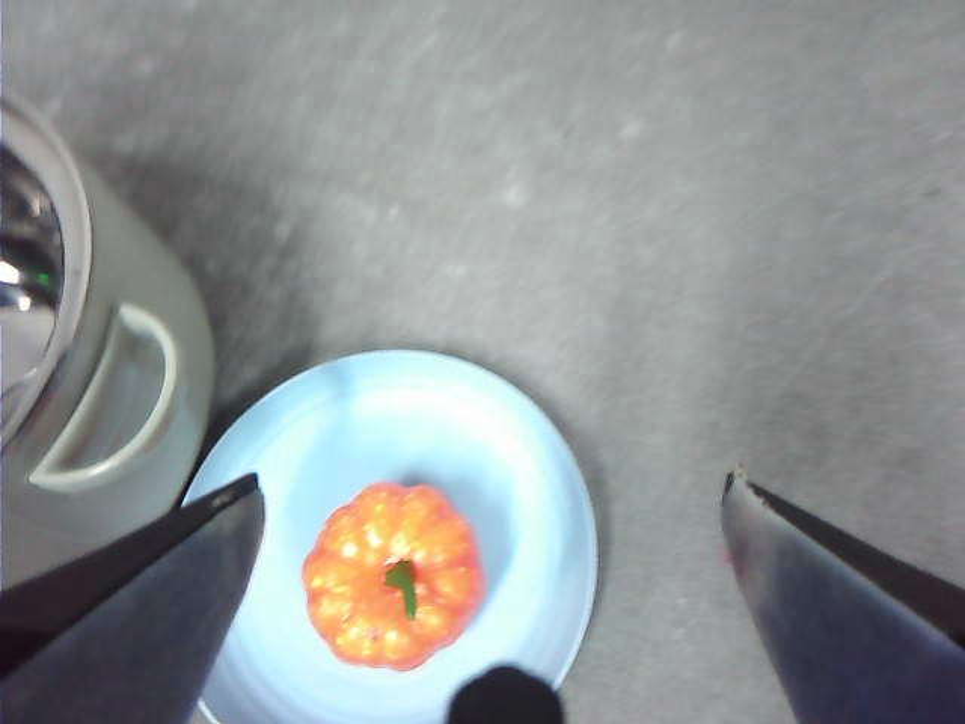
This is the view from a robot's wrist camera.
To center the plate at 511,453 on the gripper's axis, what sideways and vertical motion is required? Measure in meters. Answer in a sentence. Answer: The sideways and vertical offset from the gripper's axis to the plate at 511,453 is 0.009 m to the right and 0.100 m down.
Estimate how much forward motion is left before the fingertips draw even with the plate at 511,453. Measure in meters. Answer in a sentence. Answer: The fingertips would draw level with the plate at 511,453 after a forward move of 0.195 m.
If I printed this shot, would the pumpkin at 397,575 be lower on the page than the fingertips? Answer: Yes.
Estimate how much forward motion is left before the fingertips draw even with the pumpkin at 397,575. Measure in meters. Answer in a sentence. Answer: The fingertips would draw level with the pumpkin at 397,575 after a forward move of 0.112 m.
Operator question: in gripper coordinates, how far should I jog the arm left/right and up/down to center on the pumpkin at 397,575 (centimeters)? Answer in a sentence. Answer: In the end effector's frame, pointing the fingers straight at the pumpkin at 397,575 calls for a shift of 3.9 cm to the left and 11.0 cm down.
